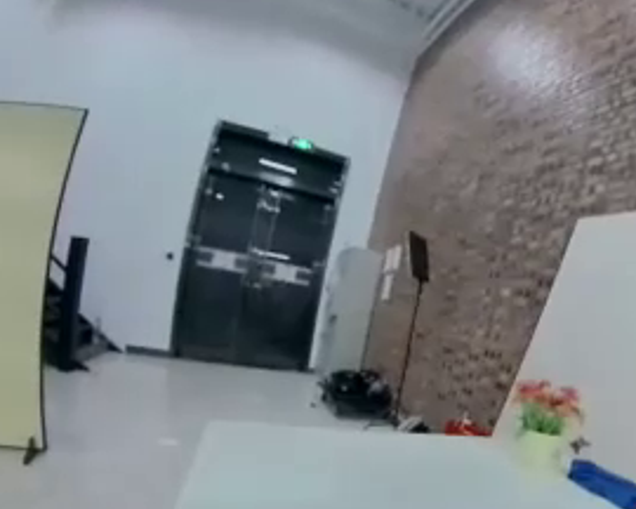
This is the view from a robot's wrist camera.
camera range to pixel (206, 389):
3.65 m
pixel (479, 60) depth estimate:
3.62 m
more distant of pixel (479, 253) / pixel (175, 206):
pixel (175, 206)
nearest to cam (pixel (347, 133)|pixel (462, 314)):
pixel (462, 314)
